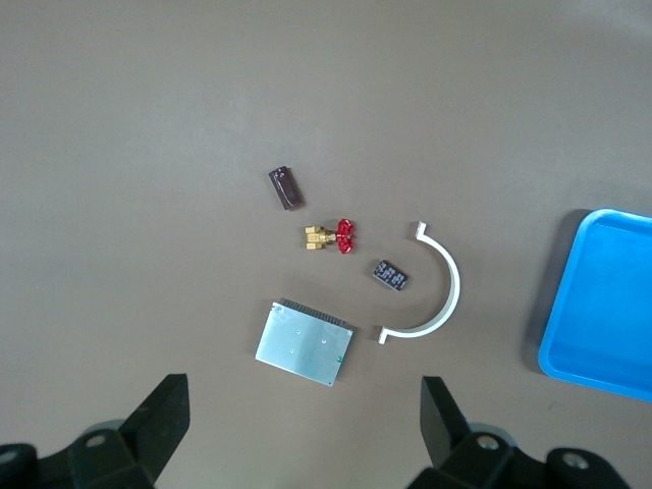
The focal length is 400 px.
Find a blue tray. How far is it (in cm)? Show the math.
Pixel: (596, 345)
Endpoints: (595, 211), (595, 387)
Span in the image = 387 − 211 = 176 px
Physical span ≈ 26.5 cm
Distance from the camera = focal length × physical span ÷ span in the image = 400 × 26.5 ÷ 176 = 60.2 cm
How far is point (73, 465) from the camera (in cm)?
9.6
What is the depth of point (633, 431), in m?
0.62
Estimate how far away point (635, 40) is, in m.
0.55
